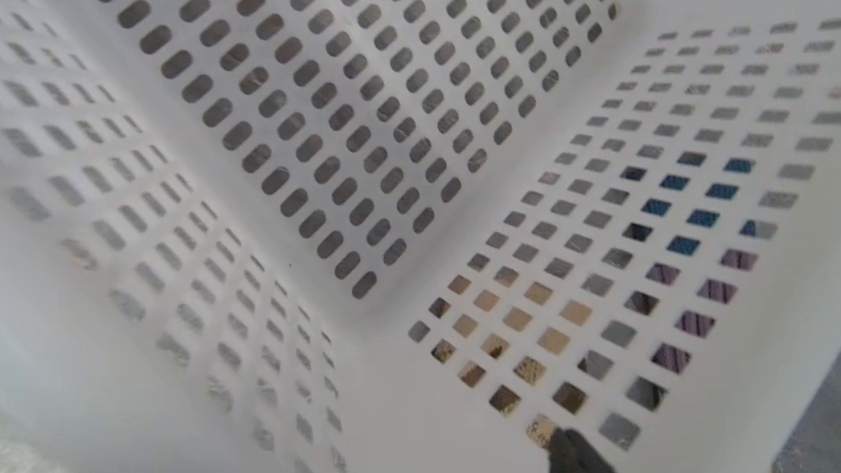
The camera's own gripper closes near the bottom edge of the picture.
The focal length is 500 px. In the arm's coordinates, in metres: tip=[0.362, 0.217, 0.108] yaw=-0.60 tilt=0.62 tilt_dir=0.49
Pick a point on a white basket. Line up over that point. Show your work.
White basket: pixel (417, 120)
Going straight down, the gripper lands at: (296, 348)
Offset right in the picture ≈ 0.044 m
Offset up in the picture ≈ 0.080 m
Picture right, in the arm's axes = (cos(yaw), sin(yaw)) = (cos(-0.60), sin(-0.60)) = (0.825, -0.565)
Picture up, in the arm's axes = (-sin(yaw), cos(yaw)) = (0.565, 0.825)
Move = offset right · picture right + offset up · picture up = 0.044 · (0.825, -0.565) + 0.080 · (0.565, 0.825) = (0.081, 0.041) m
New position = tip + move = (0.362, 0.217) + (0.081, 0.041) = (0.443, 0.258) m
Distance to move = √(0.081² + 0.041²) = 0.091 m
Lined up already (within 0.02 m)? 0.091 ≥ 0.02, so no
